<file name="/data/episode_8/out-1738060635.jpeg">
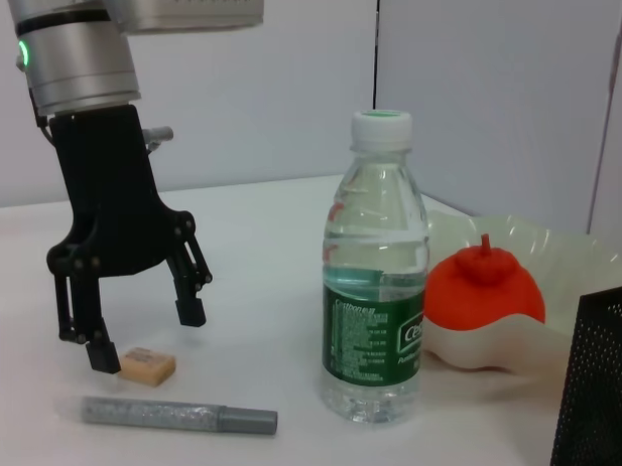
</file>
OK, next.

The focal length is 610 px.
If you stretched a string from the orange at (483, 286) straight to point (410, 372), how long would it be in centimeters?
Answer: 10.0
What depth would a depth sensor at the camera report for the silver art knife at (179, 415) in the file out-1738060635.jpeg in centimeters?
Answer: 34.9
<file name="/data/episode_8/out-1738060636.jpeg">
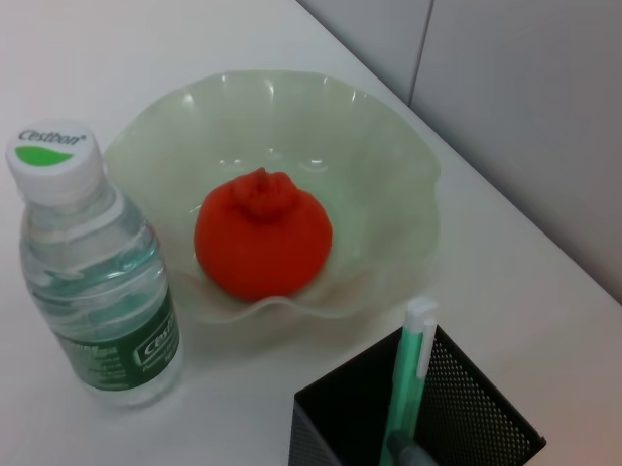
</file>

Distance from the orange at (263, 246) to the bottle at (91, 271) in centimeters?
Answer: 12.7
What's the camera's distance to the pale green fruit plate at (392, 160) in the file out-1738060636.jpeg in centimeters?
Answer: 43.5
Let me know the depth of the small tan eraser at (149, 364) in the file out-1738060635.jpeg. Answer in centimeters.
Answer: 39.4
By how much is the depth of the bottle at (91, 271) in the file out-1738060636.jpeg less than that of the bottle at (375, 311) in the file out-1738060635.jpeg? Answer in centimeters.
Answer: 7.2
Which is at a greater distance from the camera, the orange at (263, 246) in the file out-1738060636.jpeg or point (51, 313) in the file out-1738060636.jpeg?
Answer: orange at (263, 246) in the file out-1738060636.jpeg
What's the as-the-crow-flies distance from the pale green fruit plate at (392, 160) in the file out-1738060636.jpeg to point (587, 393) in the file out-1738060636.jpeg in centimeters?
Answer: 19.5
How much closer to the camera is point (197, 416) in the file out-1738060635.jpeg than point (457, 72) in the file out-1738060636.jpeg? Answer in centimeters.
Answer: 12.3
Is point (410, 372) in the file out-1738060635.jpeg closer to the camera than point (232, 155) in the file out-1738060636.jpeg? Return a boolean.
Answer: True
